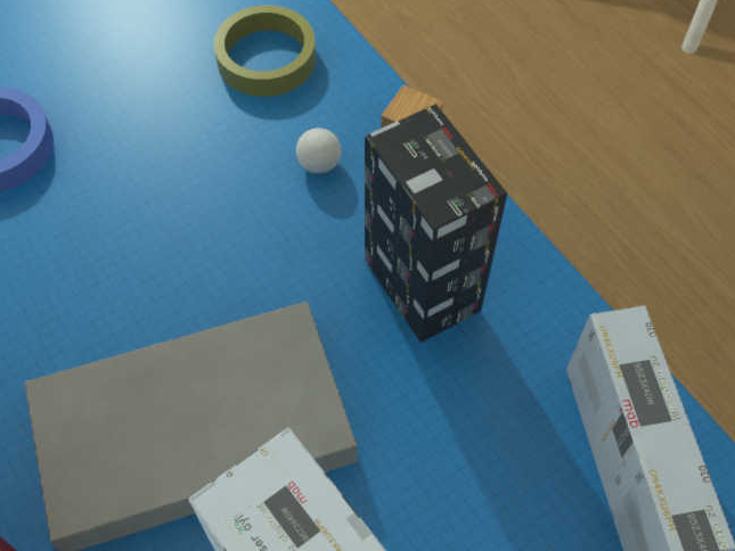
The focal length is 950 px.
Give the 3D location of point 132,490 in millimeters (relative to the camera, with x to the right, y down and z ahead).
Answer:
(-165, 151, 670)

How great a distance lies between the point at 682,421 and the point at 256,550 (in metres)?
0.352

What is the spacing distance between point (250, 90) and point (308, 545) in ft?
1.916

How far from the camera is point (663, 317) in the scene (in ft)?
4.924

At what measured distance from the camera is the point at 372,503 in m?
0.702

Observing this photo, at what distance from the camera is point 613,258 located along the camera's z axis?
5.102ft

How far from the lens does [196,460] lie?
681 millimetres

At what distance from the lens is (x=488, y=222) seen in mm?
660

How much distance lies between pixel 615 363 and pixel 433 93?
114.6 centimetres

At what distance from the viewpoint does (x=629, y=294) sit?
1.522m

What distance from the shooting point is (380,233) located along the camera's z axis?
0.735 meters

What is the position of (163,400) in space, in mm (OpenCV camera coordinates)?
(-151, 92, 704)

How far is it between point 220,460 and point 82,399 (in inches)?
4.55

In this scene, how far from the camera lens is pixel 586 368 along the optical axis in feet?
2.313

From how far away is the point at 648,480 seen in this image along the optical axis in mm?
615

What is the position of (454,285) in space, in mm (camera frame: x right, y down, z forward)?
(65, 7, 713)
